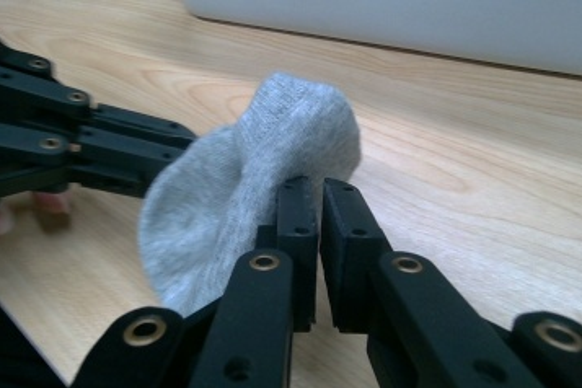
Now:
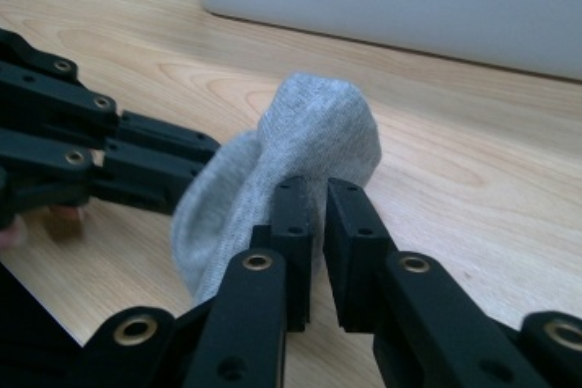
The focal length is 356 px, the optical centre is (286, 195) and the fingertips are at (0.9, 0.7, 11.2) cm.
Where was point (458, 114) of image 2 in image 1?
[444, 115]
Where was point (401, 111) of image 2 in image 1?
[385, 113]
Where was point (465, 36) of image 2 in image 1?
[451, 32]
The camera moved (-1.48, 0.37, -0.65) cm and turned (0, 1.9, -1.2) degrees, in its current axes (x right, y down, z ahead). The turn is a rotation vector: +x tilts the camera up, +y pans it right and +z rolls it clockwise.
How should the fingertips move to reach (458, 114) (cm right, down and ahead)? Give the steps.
In image 1: (444, 115)
Lens distortion: small
Corrected for the turn = (444, 115) rotated by (0, -1.9, 1.2) degrees = (432, 119)
Shift in x = 432 - 458 = -26 px
Pixels from centre = 432 - 286 = 146 px
Depth = (focal length · move right - pixels from centre · move ahead) / shift = (356 · (-1.48) - 146 · (-0.65)) / (-26) = (-526.88 - (-94.9)) / (-26) = -431.98 / (-26) = 16.6 cm
Right of the camera = (x - centre x) · depth / focal length = (458 - 286) · 16.6 / 356 = 8.0 cm
Down from the camera = (y - centre y) · depth / focal length = (114 - 195) · 16.6 / 356 = -3.8 cm
Offset = (right, down, depth) - fingertips = (8.0, -3.8, 16.6) - (0.9, 0.7, 11.2) = (7.1, -4.5, 5.4) cm
Would the fingertips close on that exact spot? no
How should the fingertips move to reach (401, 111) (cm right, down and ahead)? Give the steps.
In image 1: (385, 113)
Lens distortion: small
Corrected for the turn = (385, 113) rotated by (0, -1.9, 1.2) degrees = (374, 116)
Shift in x = 374 - 401 = -27 px
Pixels from centre = 374 - 286 = 88 px
Depth = (focal length · move right - pixels from centre · move ahead) / shift = (356 · (-1.48) - 88 · (-0.65)) / (-27) = (-526.88 - (-57.2)) / (-27) = -469.68 / (-27) = 17.4 cm
Right of the camera = (x - centre x) · depth / focal length = (401 - 286) · 17.4 / 356 = 5.6 cm
Down from the camera = (y - centre y) · depth / focal length = (111 - 195) · 17.4 / 356 = -4.1 cm
Offset = (right, down, depth) - fingertips = (5.6, -4.1, 17.4) - (0.9, 0.7, 11.2) = (4.7, -4.8, 6.2) cm
Would the fingertips close on that exact spot? no
